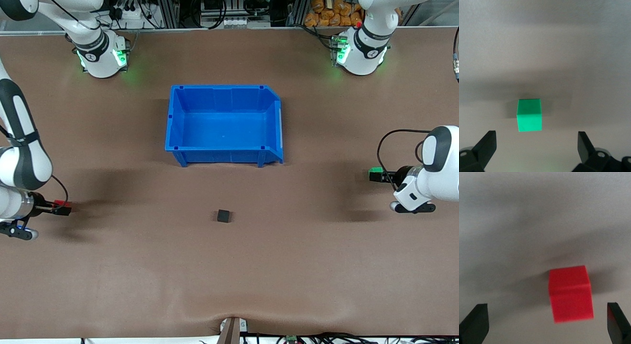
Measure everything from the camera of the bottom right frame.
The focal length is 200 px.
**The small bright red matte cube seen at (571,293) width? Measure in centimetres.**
Somewhere near 3.5 centimetres.

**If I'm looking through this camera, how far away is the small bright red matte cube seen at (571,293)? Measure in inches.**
I'd say 6.5 inches.

